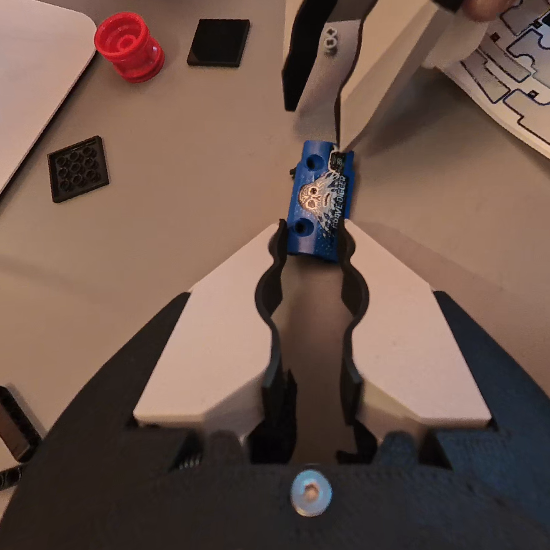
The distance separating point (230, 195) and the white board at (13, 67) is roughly 17.8 centimeters.
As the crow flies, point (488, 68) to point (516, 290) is 11.2 centimeters.
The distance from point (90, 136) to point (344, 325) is 18.3 centimeters.
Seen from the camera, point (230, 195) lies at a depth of 17.7 centimeters.
